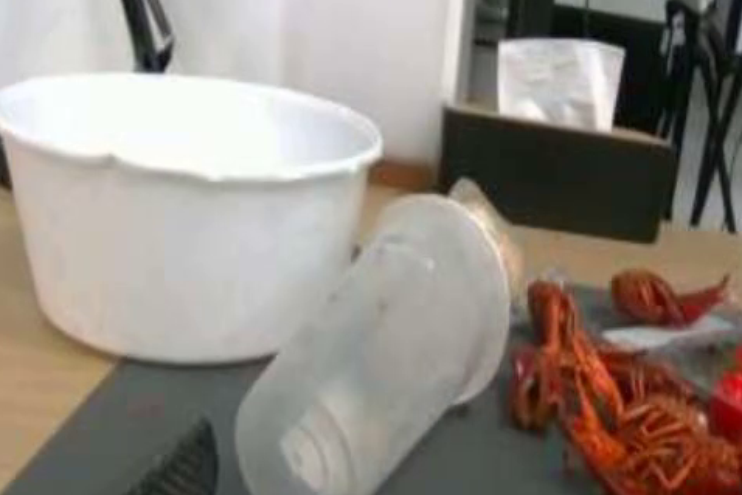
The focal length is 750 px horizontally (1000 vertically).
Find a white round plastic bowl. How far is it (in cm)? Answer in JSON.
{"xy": [185, 205], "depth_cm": 37.6}
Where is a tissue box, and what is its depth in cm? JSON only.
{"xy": [558, 177], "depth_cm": 74.3}
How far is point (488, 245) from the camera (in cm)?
38.8
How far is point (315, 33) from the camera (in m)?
0.789
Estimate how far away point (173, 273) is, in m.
0.394
